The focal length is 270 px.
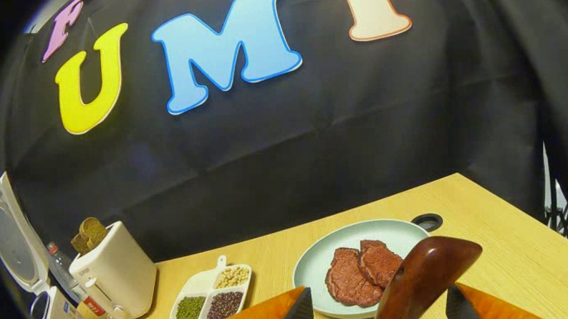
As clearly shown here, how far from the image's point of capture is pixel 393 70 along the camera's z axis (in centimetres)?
55.9

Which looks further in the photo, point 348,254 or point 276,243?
point 276,243

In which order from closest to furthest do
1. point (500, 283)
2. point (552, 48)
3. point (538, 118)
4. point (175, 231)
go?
point (500, 283), point (552, 48), point (538, 118), point (175, 231)

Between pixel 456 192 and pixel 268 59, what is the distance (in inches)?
20.40

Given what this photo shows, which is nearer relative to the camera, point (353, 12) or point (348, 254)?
point (348, 254)

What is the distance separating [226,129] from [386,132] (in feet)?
1.22

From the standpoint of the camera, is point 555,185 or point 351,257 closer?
point 351,257

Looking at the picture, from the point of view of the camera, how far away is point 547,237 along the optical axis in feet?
0.63

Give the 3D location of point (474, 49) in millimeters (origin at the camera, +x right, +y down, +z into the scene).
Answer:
(453, -346, 507)

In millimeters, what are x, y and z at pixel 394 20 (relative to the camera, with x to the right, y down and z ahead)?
(237, -404, 545)

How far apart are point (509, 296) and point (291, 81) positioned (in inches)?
23.50

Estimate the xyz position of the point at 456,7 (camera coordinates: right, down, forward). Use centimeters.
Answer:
(40.9, -49.3, 50.6)

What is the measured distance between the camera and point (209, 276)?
43.8cm

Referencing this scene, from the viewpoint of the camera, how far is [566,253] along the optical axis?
153 millimetres

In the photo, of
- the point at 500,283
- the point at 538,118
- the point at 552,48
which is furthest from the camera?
the point at 538,118

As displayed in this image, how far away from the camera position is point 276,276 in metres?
0.39

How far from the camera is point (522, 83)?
44.5cm

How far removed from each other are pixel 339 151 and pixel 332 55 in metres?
0.26

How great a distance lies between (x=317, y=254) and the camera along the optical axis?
15.00 inches

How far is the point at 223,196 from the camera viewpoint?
64.2cm

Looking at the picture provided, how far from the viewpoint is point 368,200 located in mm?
614

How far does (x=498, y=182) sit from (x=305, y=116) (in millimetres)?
521

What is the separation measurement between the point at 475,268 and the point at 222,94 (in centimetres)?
61.4
